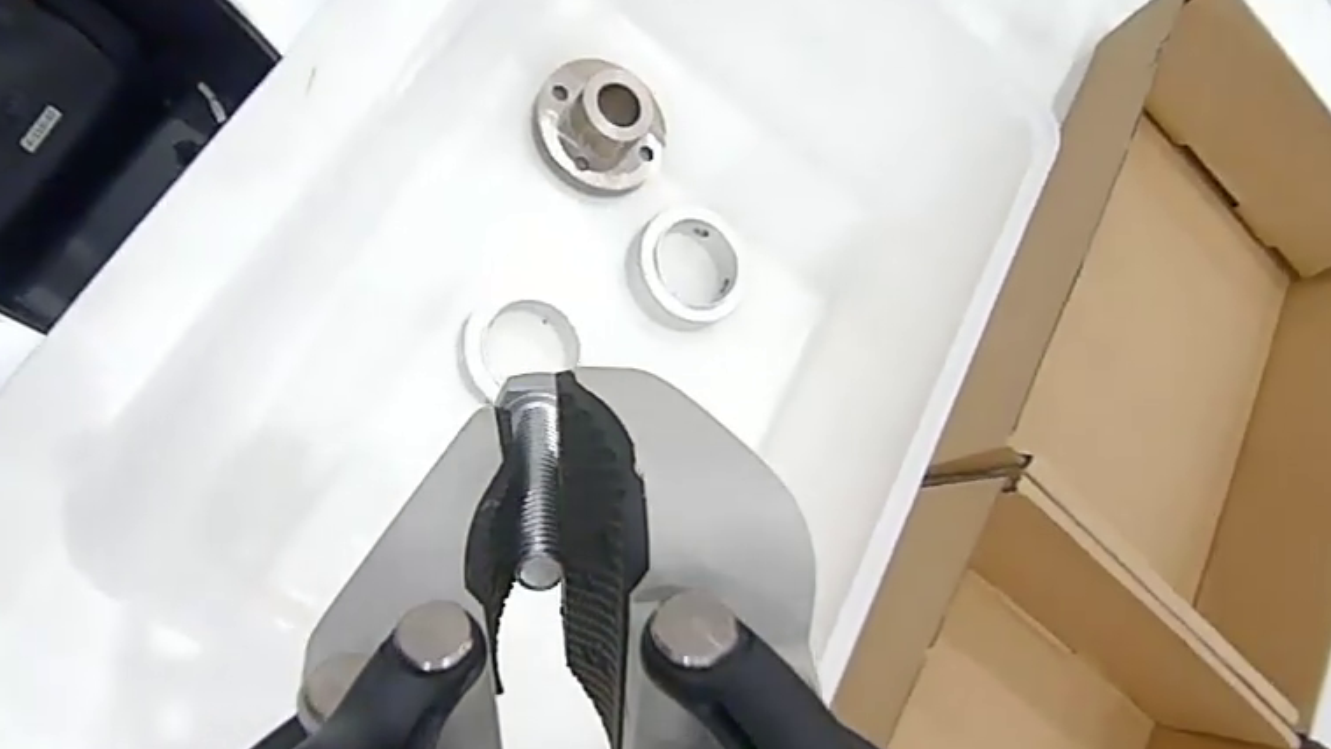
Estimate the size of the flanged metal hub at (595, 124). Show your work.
Real span ≈ 5.4 cm
Opposite edges: (540, 87), (655, 164)
Span in pixels = √((655 − 540)² + (164 − 87)²) = 138 px
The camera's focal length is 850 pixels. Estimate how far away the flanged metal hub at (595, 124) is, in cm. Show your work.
Depth = focal length × real span / span in pixels = 850 × 5.4 / 138 = 33.3 cm
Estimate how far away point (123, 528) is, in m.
0.265
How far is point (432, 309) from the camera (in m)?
0.309
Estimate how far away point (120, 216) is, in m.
0.646
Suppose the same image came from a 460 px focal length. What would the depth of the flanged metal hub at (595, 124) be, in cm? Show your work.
Depth = focal length × real span / span in pixels = 460 × 5.4 / 138 = 18.0 cm
